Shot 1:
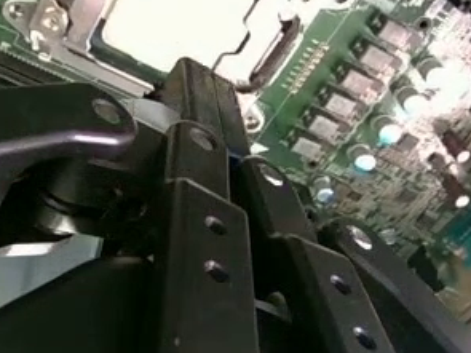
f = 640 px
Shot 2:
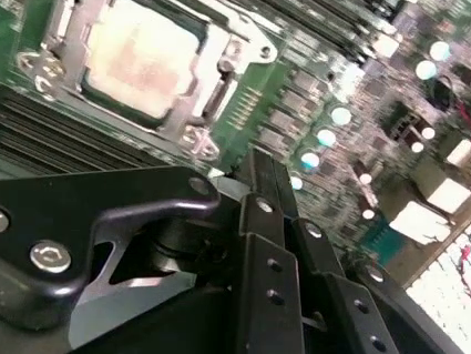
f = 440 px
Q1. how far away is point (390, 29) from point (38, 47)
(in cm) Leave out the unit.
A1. 15.3

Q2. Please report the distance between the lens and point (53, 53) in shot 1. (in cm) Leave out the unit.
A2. 21.1

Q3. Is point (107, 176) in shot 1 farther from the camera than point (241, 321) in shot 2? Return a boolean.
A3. True

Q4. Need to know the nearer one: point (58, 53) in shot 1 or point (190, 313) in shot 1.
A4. point (190, 313) in shot 1

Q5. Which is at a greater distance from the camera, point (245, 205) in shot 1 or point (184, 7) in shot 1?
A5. point (184, 7) in shot 1

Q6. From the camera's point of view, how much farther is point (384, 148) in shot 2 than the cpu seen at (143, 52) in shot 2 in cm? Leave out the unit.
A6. 3.1

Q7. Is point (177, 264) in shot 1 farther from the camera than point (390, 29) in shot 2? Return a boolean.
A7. False

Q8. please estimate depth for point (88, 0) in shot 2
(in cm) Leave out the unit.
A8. 18.5

